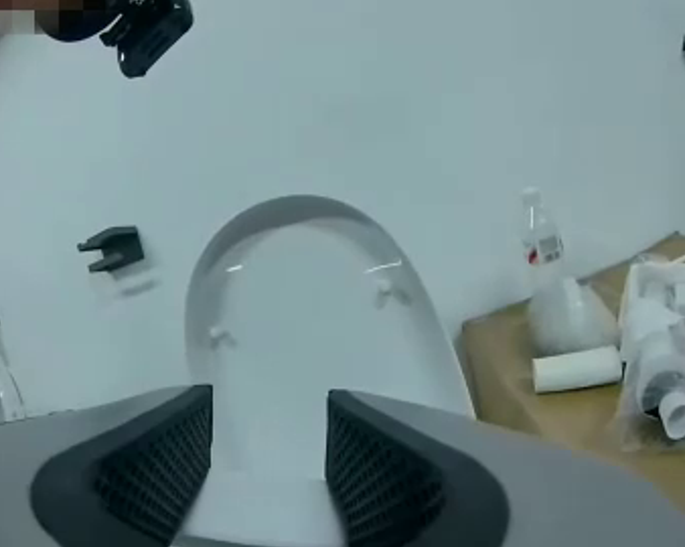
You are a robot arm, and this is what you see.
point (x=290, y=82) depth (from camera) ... 61 cm
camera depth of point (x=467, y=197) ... 60 cm
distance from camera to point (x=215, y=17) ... 59 cm
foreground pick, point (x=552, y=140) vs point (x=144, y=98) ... point (x=552, y=140)
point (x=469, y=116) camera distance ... 57 cm
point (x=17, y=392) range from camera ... 53 cm
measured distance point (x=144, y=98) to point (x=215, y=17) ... 30 cm
